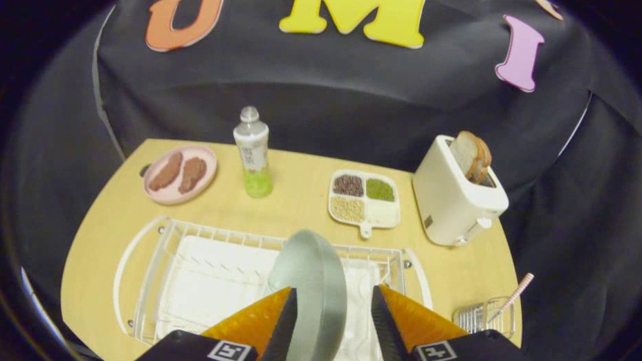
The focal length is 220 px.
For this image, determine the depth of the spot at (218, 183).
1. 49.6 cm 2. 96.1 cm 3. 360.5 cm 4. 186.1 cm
1
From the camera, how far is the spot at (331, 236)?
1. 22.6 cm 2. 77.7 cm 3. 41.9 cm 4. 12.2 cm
3
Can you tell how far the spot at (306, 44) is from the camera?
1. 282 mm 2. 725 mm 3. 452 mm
3
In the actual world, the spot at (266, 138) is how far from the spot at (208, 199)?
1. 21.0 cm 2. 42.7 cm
1
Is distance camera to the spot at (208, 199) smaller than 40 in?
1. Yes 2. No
1
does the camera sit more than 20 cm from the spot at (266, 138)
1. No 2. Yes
2
